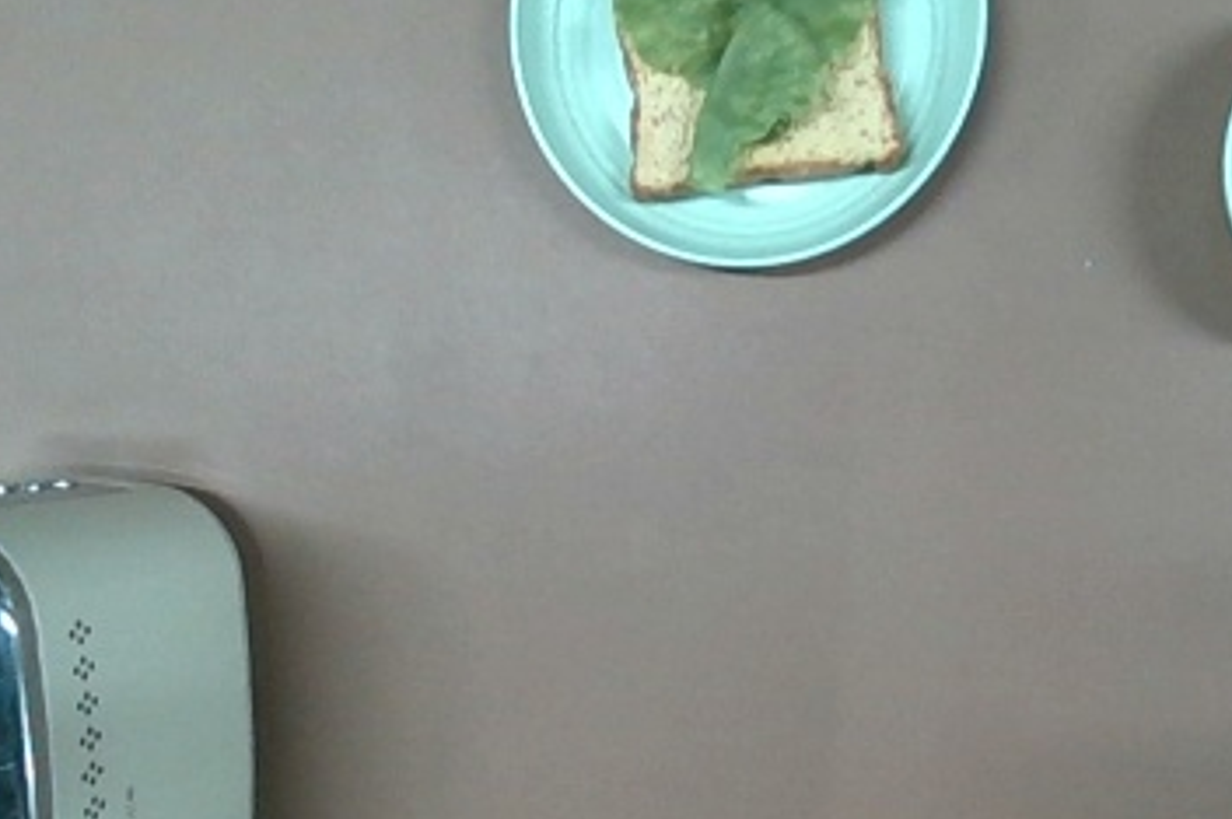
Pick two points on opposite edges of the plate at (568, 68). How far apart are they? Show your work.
Physical size ≈ 19.8 cm
Edge pixels: (512, 19), (985, 19)
Size in pixels = 985 − 512 = 473 px
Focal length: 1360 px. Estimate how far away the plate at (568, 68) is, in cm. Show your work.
Depth = focal length × physical size ÷ size in pixels = 1360 × 19.8 ÷ 473 = 56.9 cm
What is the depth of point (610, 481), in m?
0.61
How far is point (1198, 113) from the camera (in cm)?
57.0
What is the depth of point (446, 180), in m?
0.60
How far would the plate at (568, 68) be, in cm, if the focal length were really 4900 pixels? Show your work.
Depth = focal length × physical size ÷ size in pixels = 4900 × 19.8 ÷ 473 = 205.1 cm
